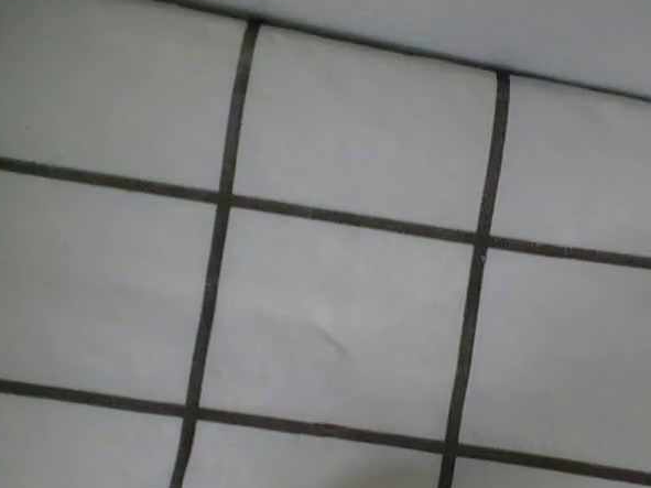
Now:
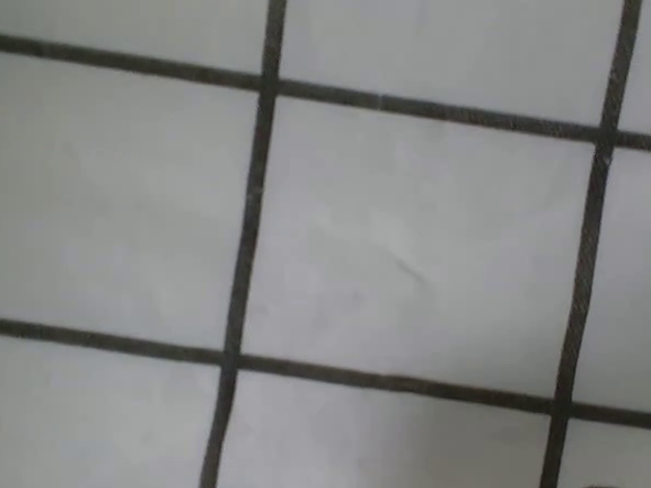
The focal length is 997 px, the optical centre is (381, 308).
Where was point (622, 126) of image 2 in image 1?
[493, 232]
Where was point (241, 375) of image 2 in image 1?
[199, 424]
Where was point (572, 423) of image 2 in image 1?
[458, 461]
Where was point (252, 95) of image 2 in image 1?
[212, 206]
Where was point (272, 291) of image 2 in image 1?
[225, 358]
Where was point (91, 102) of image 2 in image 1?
[86, 212]
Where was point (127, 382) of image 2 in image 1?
[107, 431]
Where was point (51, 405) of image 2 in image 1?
[46, 450]
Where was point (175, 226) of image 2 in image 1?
[149, 307]
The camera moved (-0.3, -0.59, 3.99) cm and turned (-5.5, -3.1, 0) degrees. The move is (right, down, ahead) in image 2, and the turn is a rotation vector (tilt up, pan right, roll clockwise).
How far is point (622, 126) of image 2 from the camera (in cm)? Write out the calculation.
In image 1: (493, 232)
Lens distortion: small
Without the rotation = (493, 232) rotated by (5.5, 3.1, 0) degrees = (550, 134)
Parallax in x = 550 - 622 = -72 px
Pixels from centre = 550 - 381 = 169 px
Depth = (focal length * move right - pixels from centre * move ahead) / parallax = (997 * (-0.3) - 169 * 3.99) / (-72) = (-299.1 - 674.31) / (-72) = -973.41 / (-72) = 13.5 cm
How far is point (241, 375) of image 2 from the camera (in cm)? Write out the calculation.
In image 1: (199, 424)
Lens distortion: small
Without the rotation = (199, 424) rotated by (5.5, 3.1, 0) degrees = (255, 327)
Parallax in y = 327 - 375 = -48 px
Pixels from centre = 327 - 308 = 19 px
Depth = (focal length * move down - pixels from centre * move ahead) / parallax = (997 * (-0.59) - 19 * 3.99) / (-48) = (-588.23 - 75.81) / (-48) = -664.04 / (-48) = 13.8 cm
